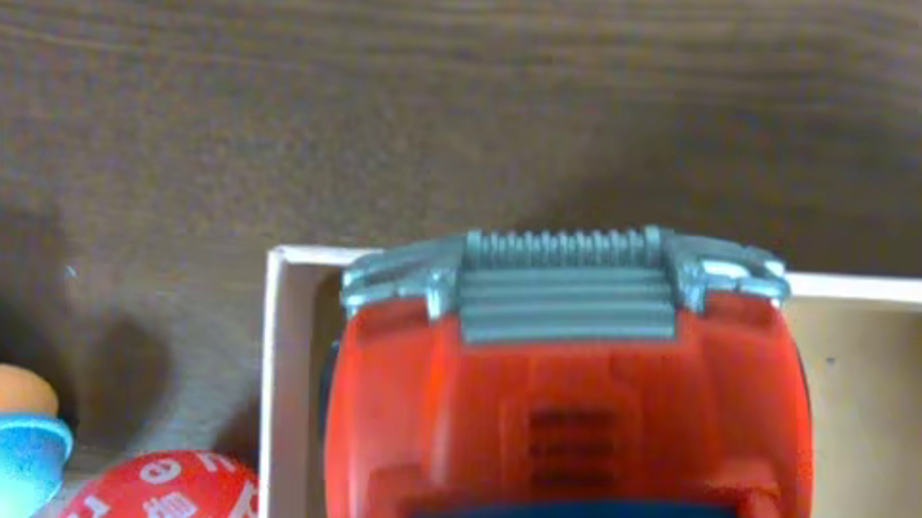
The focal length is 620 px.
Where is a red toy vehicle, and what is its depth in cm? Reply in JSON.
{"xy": [566, 450], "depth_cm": 7.0}
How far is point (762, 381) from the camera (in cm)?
7.5
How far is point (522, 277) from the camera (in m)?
0.079
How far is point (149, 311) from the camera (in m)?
0.213
